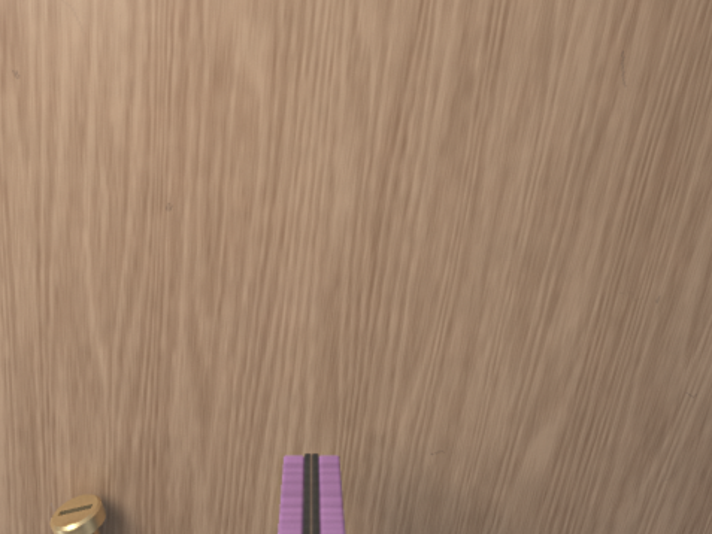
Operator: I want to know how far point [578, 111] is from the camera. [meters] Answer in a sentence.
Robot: It's about 0.165 metres away.
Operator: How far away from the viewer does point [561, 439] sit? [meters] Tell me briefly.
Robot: Approximately 0.198 metres.
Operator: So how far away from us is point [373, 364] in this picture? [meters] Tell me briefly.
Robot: Close to 0.181 metres.
